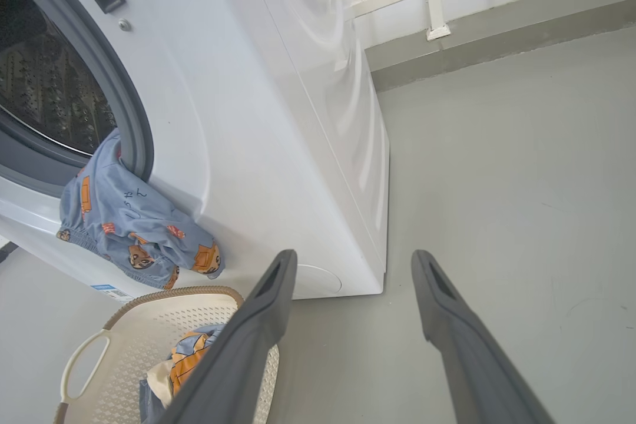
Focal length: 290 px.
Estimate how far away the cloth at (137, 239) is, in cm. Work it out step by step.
True span ≈ 17.2 cm
Endpoints: (79, 173), (174, 281)
Span in pixels = √((174 − 79)² + (281 − 173)²) = 144 px
Distance from the camera = focal length × true span / span in pixels = 290 × 17.2 / 144 = 34.6 cm
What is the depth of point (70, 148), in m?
0.425
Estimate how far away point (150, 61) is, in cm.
22.7
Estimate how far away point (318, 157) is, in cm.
28.3
